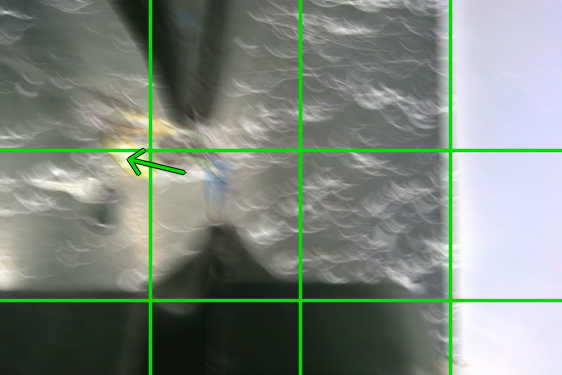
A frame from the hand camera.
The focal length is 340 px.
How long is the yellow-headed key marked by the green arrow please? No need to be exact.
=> Around 5 cm, longest side.
